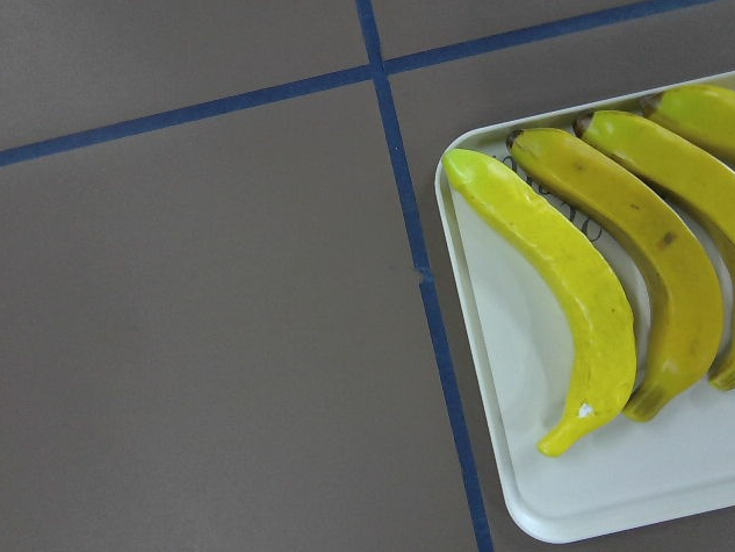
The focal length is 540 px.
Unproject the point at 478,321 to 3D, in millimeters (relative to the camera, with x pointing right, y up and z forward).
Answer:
(72, -29, 349)

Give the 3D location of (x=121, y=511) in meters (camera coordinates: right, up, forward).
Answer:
(-0.164, -0.157, 0.357)

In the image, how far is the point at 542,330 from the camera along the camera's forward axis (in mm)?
351

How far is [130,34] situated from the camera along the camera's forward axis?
352 millimetres

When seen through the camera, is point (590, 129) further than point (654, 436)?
No

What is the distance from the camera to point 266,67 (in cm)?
35.1

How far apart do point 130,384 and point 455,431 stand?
216 mm

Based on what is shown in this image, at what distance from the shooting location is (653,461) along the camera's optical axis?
0.349 meters

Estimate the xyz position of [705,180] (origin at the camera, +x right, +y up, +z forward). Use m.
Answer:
(0.197, 0.056, 0.316)

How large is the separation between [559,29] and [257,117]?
20.3cm

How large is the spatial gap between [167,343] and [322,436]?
0.389 ft

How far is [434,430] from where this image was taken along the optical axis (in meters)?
0.353

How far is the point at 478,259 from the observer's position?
0.351 m

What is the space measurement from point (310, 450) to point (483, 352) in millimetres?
130

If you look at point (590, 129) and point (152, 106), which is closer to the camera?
point (590, 129)

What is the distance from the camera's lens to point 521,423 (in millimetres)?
350

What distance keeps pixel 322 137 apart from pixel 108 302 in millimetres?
177

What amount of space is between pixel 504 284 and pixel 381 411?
116 mm

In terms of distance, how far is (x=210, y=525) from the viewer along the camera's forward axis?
0.356 m

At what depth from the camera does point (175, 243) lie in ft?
1.161

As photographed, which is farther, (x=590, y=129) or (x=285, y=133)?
(x=285, y=133)
